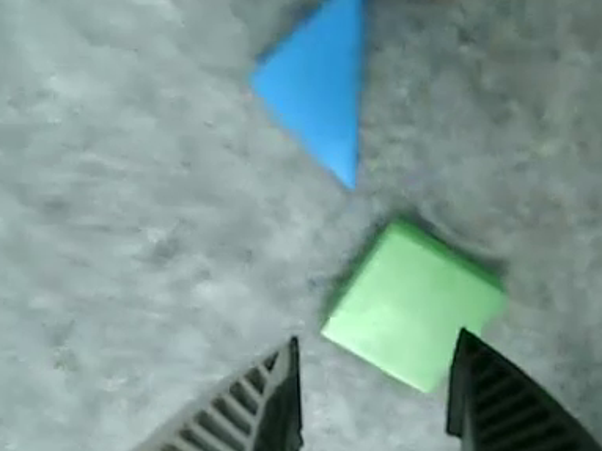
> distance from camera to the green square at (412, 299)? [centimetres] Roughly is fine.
The camera is 18 cm from the green square at (412, 299).
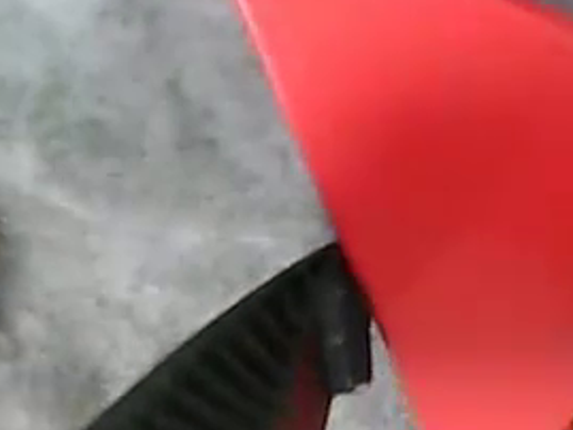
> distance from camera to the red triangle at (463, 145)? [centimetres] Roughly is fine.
The camera is 10 cm from the red triangle at (463, 145).
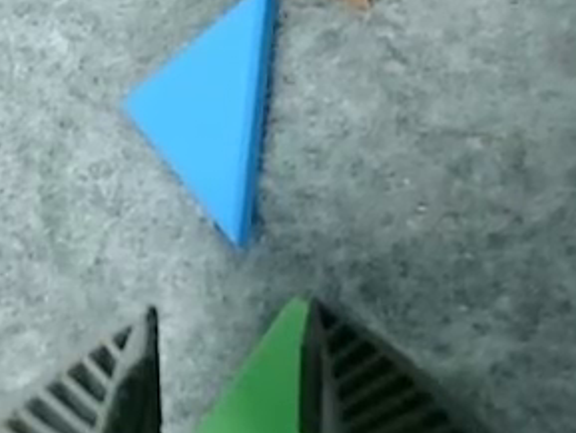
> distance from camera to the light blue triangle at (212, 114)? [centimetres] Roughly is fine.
The camera is 16 cm from the light blue triangle at (212, 114).
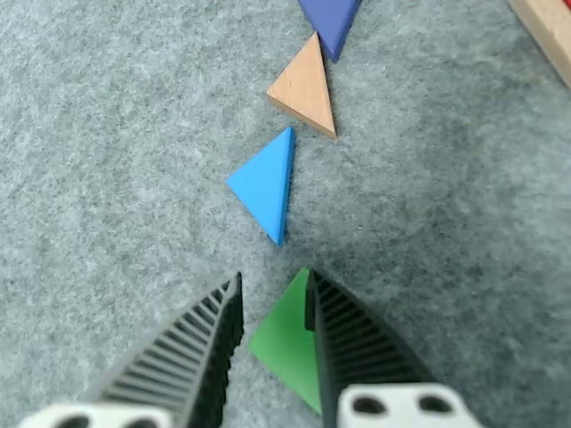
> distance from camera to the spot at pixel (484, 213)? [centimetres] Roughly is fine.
The camera is 14 cm from the spot at pixel (484, 213).
